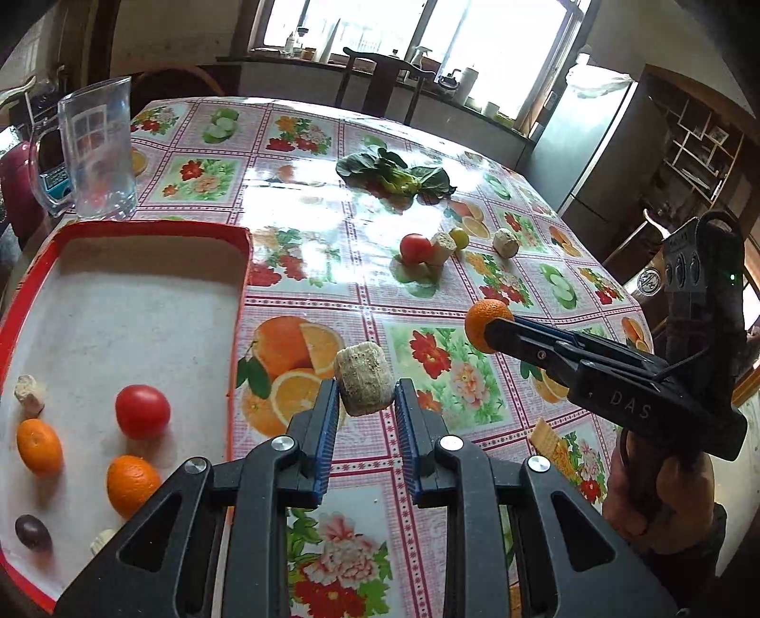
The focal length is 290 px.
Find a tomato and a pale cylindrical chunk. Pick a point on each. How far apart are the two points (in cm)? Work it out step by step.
Tomato: pixel (143, 410), depth ≈ 11.4 cm
Pale cylindrical chunk: pixel (362, 370), depth ≈ 11.8 cm
Gap across the image ≈ 11.8 cm
Depth gap = 11.8 - 11.4 = 0.4 cm
Straight-line distance = sqrt(gap across the image^2 + depth gap^2) = sqrt(11.8^2 + 0.4^2) = 11.8 cm
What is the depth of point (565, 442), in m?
0.208
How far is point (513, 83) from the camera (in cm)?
123.1
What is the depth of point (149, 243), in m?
0.196
